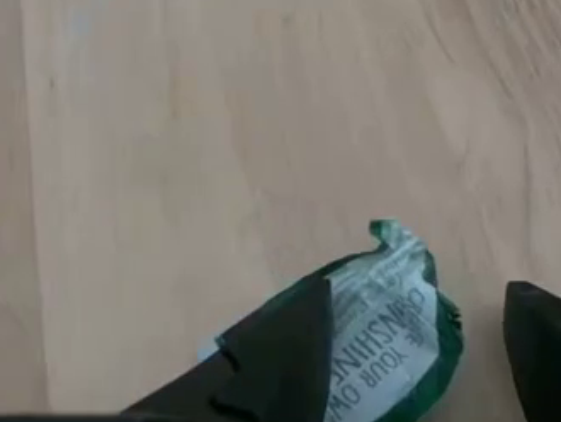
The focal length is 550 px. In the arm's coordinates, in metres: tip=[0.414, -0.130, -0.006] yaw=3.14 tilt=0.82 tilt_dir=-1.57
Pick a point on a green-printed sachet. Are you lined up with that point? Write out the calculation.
Green-printed sachet: pixel (386, 334)
Going straight down, the gripper lands at: (416, 302)
Offset right in the picture ≈ -0.006 m
Offset up in the picture ≈ -0.008 m
Picture right, in the arm's axes = (cos(yaw), sin(yaw)) = (cos(3.14), sin(3.14)) = (-1.000, 0.002)
Picture up, in the arm's axes = (-sin(yaw), cos(yaw)) = (-0.002, -1.000)
Move = offset right × picture right + offset up × picture up = -0.006 × (-1.000, 0.002) + (-0.008) × (-0.002, -1.000) = (0.006, 0.008) m
Target = tip + move = (0.414, -0.130) + (0.006, 0.008) = (0.420, -0.122) m
Distance to move = √(0.006² + 0.008²) = 0.010 m
Lined up (within 0.02 m)? 0.010 < 0.02, so yes
